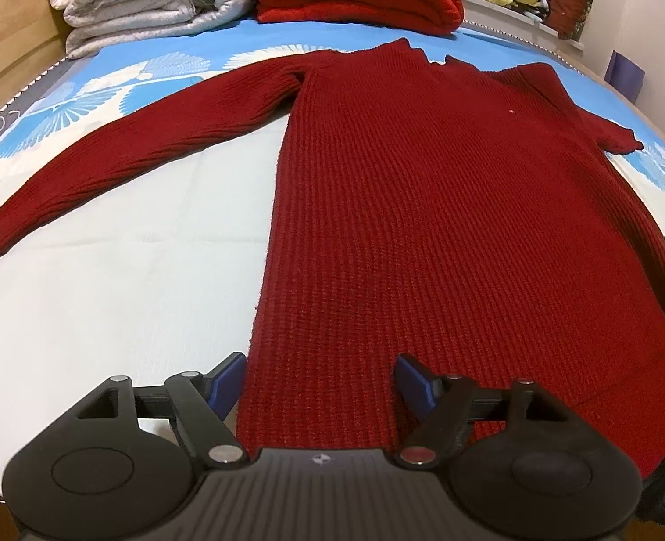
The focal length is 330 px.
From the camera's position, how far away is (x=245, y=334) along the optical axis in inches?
6.79

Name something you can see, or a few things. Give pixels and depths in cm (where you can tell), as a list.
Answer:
- folded white blanket (144, 12)
- bed sheet (113, 293): 17.9 cm
- folded red knit (360, 5): 66.4 cm
- dark red knitted sweater (420, 197)

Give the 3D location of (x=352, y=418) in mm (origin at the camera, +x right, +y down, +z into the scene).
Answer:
(9, 66, 136)

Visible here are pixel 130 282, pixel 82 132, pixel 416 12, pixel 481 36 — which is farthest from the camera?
pixel 481 36

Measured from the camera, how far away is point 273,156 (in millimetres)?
272

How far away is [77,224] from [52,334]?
0.342ft

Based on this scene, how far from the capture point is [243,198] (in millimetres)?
237

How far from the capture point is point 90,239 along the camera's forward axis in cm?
20.4

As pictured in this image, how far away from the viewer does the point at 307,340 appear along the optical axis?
0.161 meters

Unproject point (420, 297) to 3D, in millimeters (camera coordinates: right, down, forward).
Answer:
(51, 15, 186)

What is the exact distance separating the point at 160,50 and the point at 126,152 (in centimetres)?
49.0

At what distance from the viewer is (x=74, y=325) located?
0.530 feet

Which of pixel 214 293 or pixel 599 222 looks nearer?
pixel 214 293

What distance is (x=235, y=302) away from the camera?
0.184m

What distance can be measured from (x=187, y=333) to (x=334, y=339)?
8.3cm

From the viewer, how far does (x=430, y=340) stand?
0.168 meters

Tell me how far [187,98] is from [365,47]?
409mm

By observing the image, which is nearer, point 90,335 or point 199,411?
point 199,411
